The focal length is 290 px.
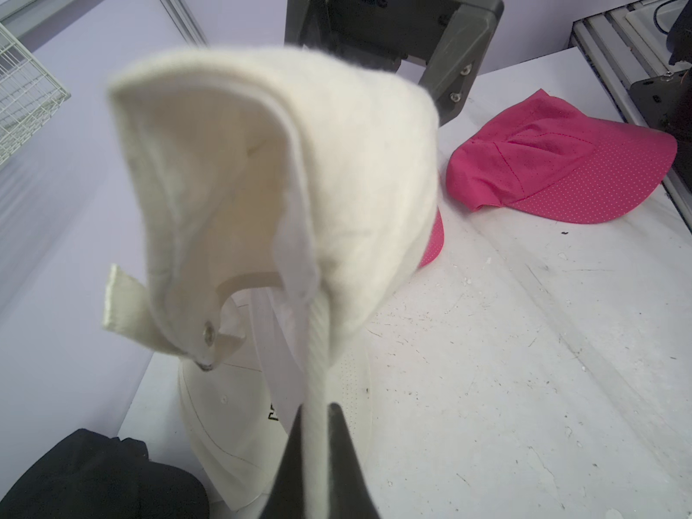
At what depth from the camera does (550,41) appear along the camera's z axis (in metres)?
0.599

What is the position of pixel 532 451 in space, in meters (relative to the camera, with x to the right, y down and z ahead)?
(0.164, 0.159, 0.275)

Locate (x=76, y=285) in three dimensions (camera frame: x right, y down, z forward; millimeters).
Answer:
(-402, 36, 400)

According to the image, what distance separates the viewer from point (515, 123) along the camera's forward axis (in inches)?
18.01

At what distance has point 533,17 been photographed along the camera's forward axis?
0.572m

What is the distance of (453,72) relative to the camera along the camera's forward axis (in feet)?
0.522

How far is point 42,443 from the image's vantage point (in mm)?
355

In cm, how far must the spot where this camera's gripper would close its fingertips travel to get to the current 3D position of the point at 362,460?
25.8

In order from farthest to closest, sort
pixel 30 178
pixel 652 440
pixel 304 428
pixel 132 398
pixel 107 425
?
pixel 132 398 > pixel 107 425 > pixel 30 178 > pixel 652 440 > pixel 304 428

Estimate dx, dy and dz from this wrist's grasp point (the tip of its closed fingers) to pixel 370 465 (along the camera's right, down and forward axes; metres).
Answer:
(0.031, 0.148, 0.209)

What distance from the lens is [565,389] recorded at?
0.292 m

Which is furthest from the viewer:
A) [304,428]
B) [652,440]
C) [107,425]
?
[107,425]

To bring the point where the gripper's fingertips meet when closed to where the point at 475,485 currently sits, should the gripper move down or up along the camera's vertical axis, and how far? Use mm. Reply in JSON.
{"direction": "down", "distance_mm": 140}

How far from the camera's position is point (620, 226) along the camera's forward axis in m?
0.354

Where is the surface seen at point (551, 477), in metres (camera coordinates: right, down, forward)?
(0.172, 0.172, 0.263)

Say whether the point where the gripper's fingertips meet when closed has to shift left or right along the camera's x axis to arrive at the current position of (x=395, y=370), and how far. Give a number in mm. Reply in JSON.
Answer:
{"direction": "right", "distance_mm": 63}

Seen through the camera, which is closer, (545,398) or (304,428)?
(304,428)

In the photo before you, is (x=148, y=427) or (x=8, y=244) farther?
(x=148, y=427)

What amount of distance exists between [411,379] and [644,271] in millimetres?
258

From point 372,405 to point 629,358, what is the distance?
244mm

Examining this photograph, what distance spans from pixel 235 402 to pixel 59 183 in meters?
0.398

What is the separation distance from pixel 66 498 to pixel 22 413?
0.163m

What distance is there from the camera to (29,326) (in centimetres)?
34.8

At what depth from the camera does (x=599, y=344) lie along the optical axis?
0.991ft

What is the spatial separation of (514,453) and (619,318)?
162mm

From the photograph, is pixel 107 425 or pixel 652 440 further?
pixel 107 425

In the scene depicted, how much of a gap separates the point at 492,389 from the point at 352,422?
0.479 ft
